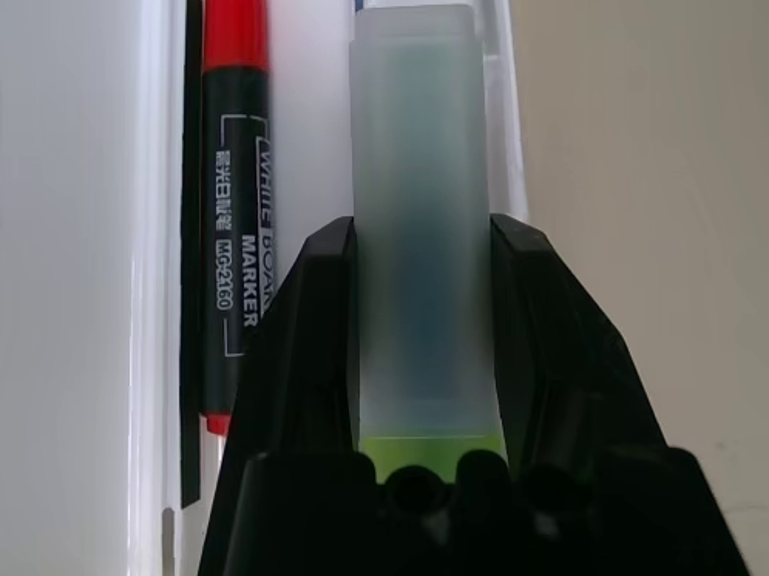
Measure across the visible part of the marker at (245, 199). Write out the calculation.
Physical size ≈ 1.7 cm
Endpoints: (203, 199), (271, 199)
Size in the image = 271 - 203 = 68 px
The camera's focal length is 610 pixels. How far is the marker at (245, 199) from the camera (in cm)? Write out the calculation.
Distance from the camera = focal length × physical size / size in the image = 610 × 1.7 / 68 = 15.2 cm
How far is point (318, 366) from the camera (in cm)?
7.8
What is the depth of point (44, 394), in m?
0.128
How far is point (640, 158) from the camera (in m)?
0.153
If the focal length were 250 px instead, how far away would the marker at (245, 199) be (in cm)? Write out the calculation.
Distance from the camera = focal length × physical size / size in the image = 250 × 1.7 / 68 = 6.2 cm
